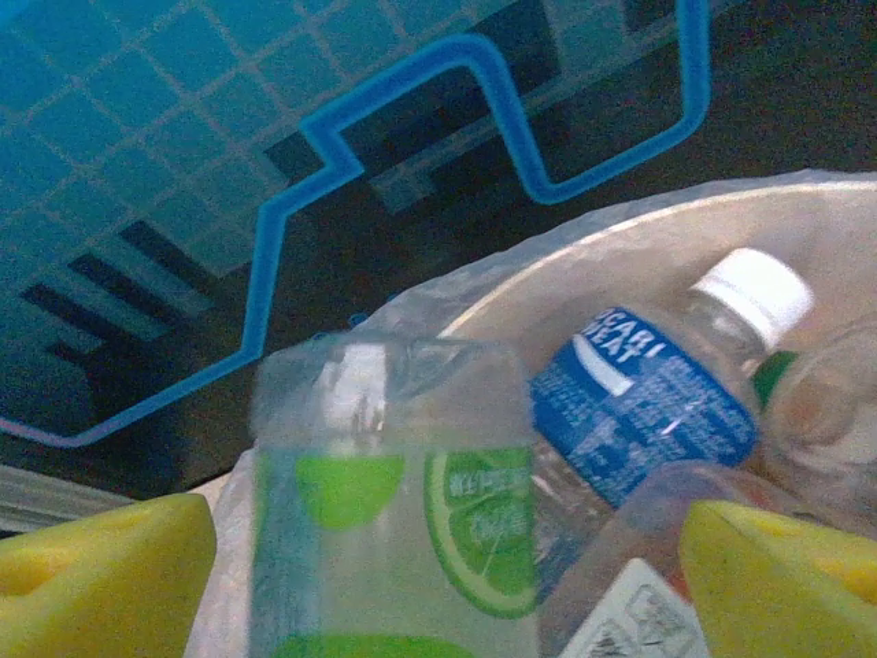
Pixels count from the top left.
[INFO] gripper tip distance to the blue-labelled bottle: 8.0cm
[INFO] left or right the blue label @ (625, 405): Right
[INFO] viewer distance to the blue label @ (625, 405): 14.7cm
